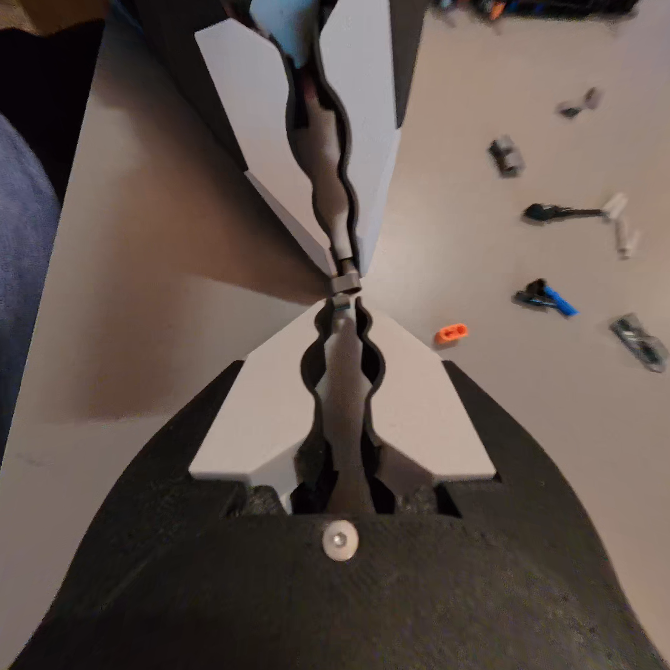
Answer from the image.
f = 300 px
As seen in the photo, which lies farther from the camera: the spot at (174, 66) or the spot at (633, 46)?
the spot at (633, 46)
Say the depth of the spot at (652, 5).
268mm
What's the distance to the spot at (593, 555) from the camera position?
50mm
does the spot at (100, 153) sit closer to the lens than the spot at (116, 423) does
no
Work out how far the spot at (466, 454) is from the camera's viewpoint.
67mm
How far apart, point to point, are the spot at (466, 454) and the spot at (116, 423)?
144mm
